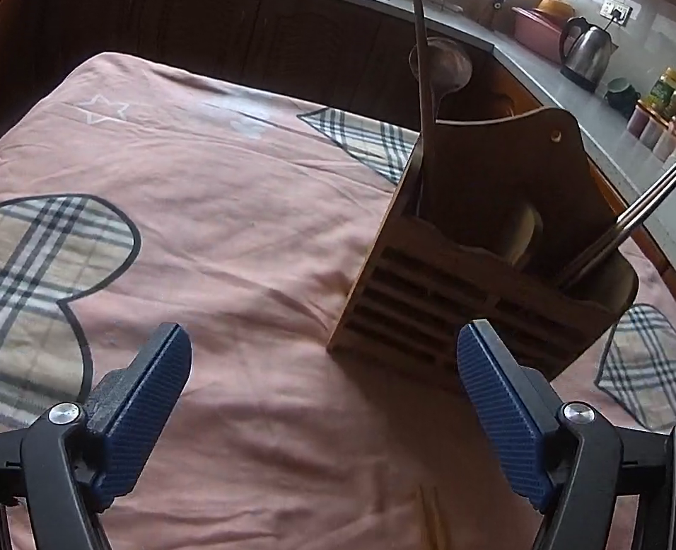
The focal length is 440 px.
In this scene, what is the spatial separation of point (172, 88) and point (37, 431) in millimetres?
479

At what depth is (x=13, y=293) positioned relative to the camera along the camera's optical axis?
0.218 metres

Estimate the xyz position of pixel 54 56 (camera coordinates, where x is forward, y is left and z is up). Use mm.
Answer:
(1087, 946, 688)

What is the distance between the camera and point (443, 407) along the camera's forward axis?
0.915ft

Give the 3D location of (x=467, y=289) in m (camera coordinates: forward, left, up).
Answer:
(0.225, -0.068, -0.009)

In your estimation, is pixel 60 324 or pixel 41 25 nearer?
pixel 60 324

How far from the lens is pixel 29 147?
303 millimetres

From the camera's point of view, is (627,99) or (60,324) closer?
(60,324)

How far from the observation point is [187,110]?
0.425m

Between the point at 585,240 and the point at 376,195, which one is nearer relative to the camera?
the point at 585,240

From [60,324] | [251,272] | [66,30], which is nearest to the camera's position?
[60,324]

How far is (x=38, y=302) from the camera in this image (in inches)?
8.75

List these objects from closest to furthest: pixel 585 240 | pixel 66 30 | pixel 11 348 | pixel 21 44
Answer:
pixel 11 348, pixel 585 240, pixel 21 44, pixel 66 30

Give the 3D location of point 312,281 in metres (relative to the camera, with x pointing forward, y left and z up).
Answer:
(0.317, 0.018, -0.005)

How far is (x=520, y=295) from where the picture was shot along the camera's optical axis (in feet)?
0.712

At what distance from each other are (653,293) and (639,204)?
333mm

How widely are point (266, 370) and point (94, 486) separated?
193 mm

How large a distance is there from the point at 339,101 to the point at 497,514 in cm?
126.8

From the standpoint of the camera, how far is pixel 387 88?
1.257 metres

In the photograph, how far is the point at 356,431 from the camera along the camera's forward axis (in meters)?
0.248

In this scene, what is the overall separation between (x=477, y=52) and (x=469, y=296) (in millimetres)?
1199

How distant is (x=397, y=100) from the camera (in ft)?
4.207

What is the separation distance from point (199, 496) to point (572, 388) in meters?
0.295
